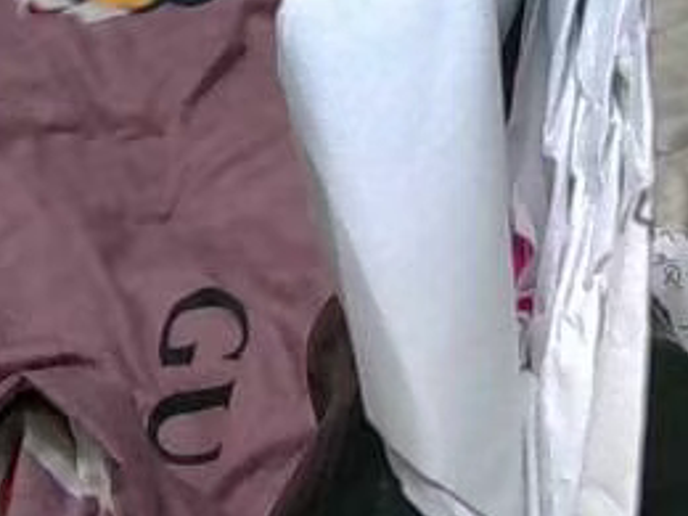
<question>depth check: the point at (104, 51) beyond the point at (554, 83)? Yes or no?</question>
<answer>Yes</answer>
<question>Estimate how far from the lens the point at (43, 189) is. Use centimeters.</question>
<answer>It's roughly 53.5 cm from the lens.</answer>
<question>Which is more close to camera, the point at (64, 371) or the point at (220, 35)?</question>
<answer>The point at (64, 371).</answer>
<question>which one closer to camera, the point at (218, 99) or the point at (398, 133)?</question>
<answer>The point at (398, 133) is the nearer one.</answer>
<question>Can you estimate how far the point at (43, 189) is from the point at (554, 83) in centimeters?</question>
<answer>roughly 48.4 cm</answer>
